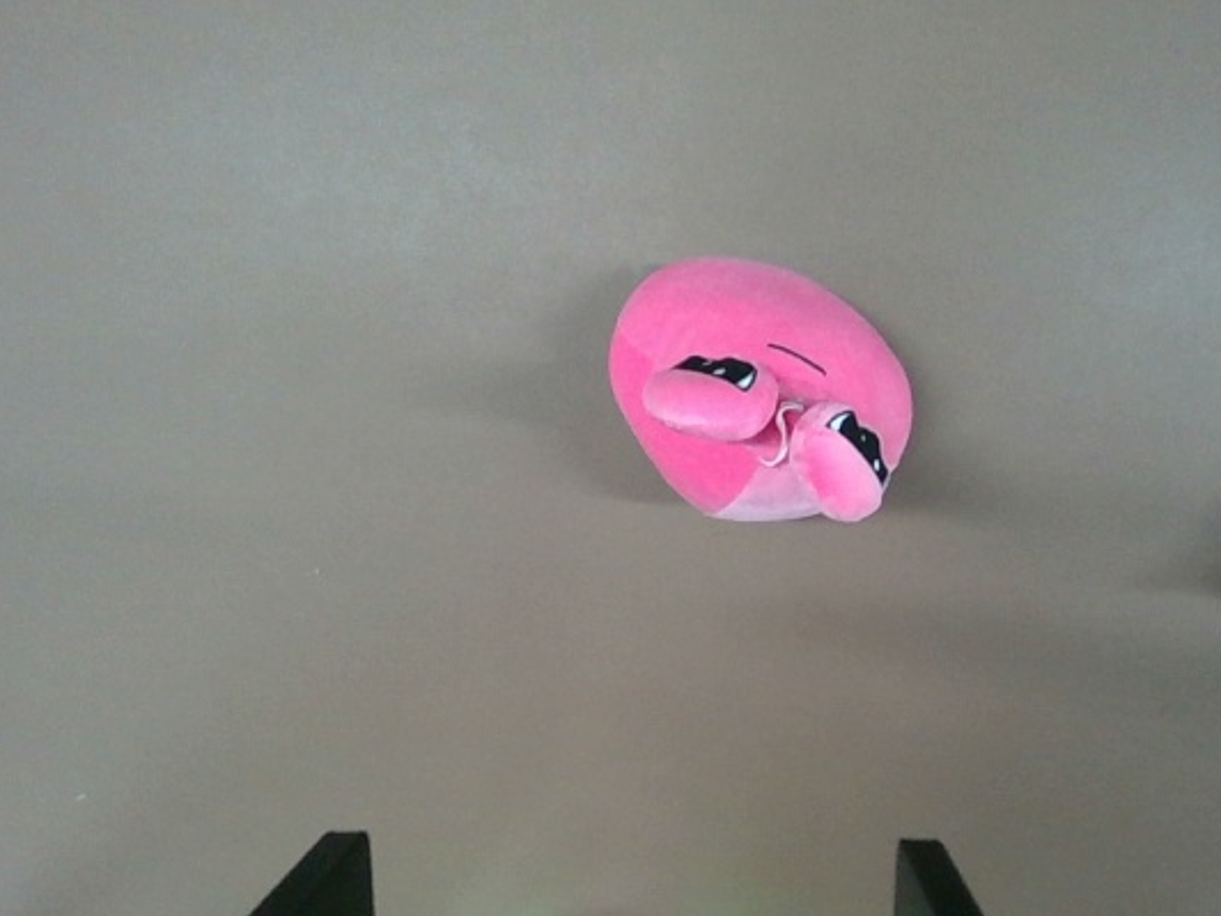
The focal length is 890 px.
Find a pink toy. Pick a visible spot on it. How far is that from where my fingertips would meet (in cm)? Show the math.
Where the fingertips would meet: at (634, 894), depth ≈ 16.4 cm
Pink toy: at (767, 400), depth ≈ 41.3 cm
Ahead = object depth - fingertip depth = 41.3 - 16.4 = 24.9 cm
Right of the fingertips ≈ 4.6 cm
Down from the fingertips ≈ -13.5 cm
Straight-line distance = √(ahead² + right² + down²) = √(24.9² + 4.6² + (-13.5)²) = 28.7 cm
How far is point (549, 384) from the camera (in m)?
0.602
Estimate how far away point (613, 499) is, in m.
0.621
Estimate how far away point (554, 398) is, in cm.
60.5
